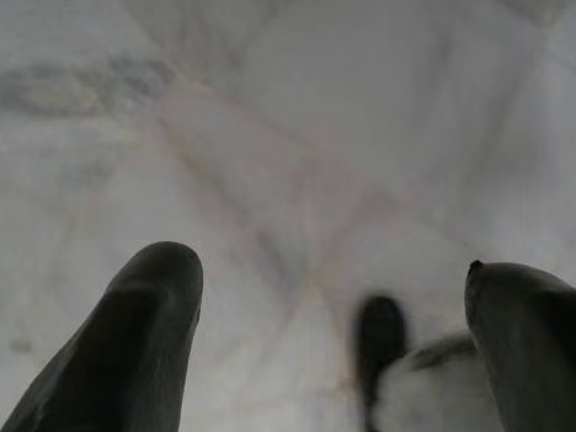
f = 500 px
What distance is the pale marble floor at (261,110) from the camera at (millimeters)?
671

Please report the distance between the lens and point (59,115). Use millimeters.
704

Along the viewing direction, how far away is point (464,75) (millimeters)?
647

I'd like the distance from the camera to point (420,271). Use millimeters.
643

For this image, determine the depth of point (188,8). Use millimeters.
688

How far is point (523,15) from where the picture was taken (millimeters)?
645

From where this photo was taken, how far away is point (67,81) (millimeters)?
706

